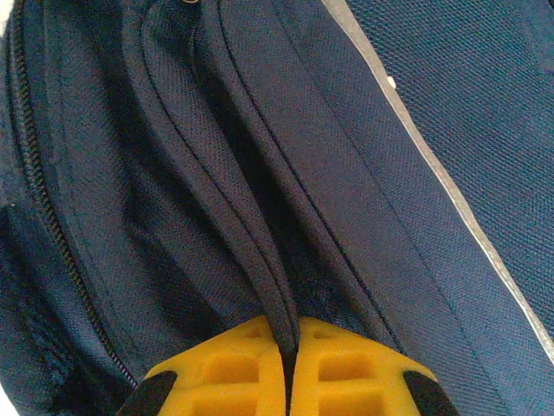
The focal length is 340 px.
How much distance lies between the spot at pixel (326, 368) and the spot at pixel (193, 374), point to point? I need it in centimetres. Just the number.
2.7

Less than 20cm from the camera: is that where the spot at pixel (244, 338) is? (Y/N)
Y

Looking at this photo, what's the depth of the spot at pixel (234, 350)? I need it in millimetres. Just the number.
72

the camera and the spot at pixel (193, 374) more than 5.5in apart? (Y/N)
N

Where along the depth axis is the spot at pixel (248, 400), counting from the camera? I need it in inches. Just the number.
2.3

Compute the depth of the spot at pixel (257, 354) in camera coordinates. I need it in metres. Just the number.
0.070

